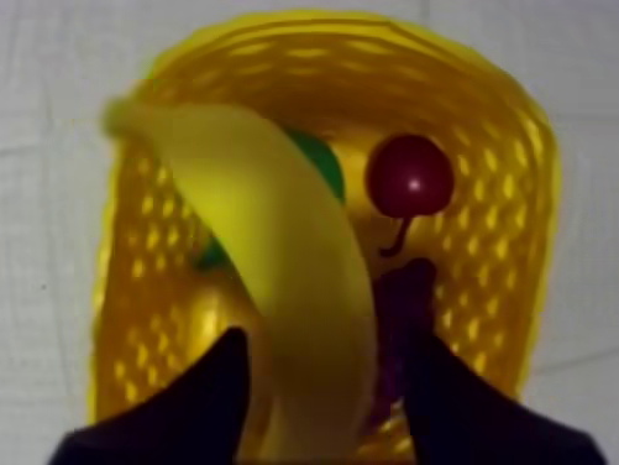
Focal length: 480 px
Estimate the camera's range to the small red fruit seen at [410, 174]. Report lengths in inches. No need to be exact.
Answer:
9 in
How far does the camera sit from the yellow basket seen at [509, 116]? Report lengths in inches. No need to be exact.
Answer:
7 in
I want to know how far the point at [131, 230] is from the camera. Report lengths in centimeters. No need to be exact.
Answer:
17 cm
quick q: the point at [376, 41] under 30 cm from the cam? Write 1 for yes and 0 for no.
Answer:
1
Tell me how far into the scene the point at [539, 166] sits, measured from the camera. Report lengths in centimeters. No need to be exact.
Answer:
19 cm
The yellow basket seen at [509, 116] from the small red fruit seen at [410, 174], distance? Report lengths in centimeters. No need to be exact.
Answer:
6 cm
